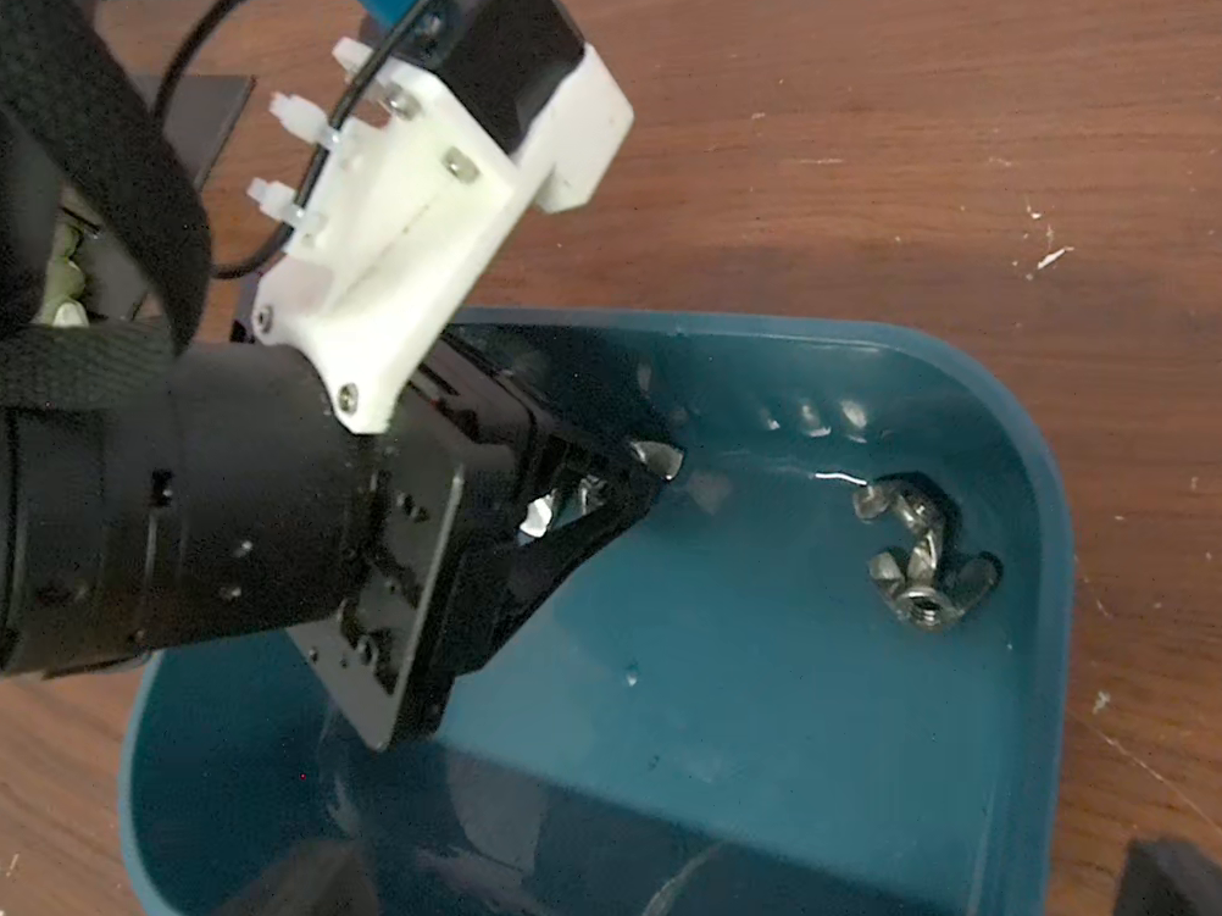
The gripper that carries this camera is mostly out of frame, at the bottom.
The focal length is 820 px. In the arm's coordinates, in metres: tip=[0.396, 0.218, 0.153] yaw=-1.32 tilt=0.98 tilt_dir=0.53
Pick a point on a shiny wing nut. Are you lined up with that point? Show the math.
Shiny wing nut: pixel (660, 454)
Going straight down, the gripper lands at: (915, 879)
Gap right in the picture ≈ -0.067 m
Gap up in the picture ≈ 0.113 m
Picture right, in the arm's axes = (cos(yaw), sin(yaw)) = (cos(-1.32), sin(-1.32)) = (0.248, -0.969)
Picture up, in the arm's axes = (-sin(yaw), cos(yaw)) = (0.969, 0.248)
Move = gap right × picture right + gap up × picture up = -0.067 × (0.248, -0.969) + 0.113 × (0.969, 0.248) = (0.093, 0.093) m
Target = tip + move = (0.396, 0.218) + (0.093, 0.093) = (0.489, 0.311) m
Length of the move = √(0.093² + 0.093²) = 0.132 m
Lined up (within 0.02 m)? 0.132 ≥ 0.02, so no
